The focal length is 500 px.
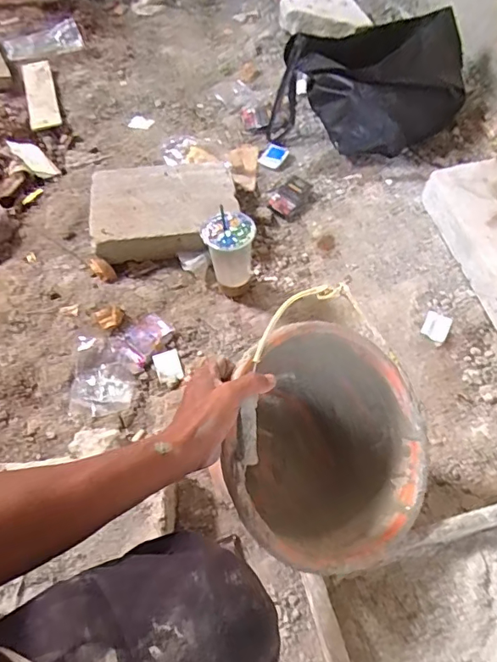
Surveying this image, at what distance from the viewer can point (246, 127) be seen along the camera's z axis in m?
1.140

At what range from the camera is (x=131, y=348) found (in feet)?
2.808

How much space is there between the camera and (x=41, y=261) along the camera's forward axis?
0.936 metres

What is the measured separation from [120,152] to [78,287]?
337mm

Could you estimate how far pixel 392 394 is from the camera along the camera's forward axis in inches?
24.85

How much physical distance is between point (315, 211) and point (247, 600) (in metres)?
0.788

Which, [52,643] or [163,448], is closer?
[52,643]

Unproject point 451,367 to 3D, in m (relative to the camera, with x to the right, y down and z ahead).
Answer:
(0.339, 0.061, 0.829)

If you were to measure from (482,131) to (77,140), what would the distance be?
0.865 m

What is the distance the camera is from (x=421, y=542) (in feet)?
1.985

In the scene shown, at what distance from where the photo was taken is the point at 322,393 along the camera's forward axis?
73.1 cm

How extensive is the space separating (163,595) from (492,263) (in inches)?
28.48

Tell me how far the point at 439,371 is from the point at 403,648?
0.419 meters

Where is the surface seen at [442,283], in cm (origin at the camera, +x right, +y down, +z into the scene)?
(35.3, -8.7, 90.4)

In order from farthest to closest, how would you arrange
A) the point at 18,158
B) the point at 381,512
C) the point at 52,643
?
the point at 18,158
the point at 381,512
the point at 52,643

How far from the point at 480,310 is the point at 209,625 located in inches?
28.10

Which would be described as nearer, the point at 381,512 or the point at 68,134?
the point at 381,512

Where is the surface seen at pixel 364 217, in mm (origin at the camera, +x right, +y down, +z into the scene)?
(232, -228, 994)

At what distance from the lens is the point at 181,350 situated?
0.876m

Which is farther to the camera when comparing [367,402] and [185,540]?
[367,402]

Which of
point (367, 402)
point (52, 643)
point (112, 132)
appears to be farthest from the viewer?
point (112, 132)

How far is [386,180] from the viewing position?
1025 mm

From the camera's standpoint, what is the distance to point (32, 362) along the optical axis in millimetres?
835
